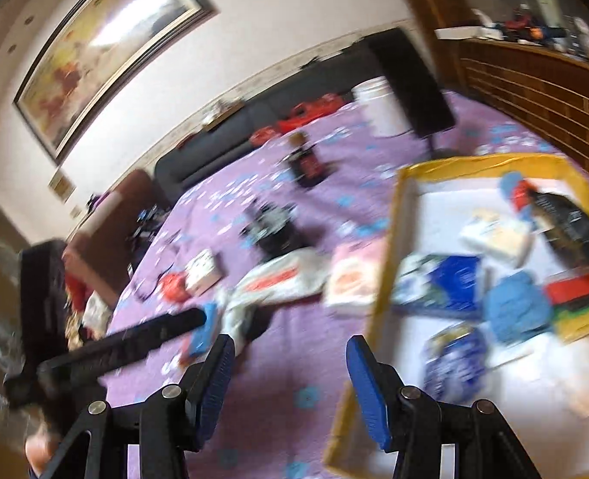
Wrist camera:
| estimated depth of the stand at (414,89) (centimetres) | 28.1 |
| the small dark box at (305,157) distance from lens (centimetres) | 41.9 |
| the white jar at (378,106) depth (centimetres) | 42.1 |
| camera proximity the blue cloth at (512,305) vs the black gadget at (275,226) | blue cloth |
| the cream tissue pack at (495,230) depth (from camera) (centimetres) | 19.0 |
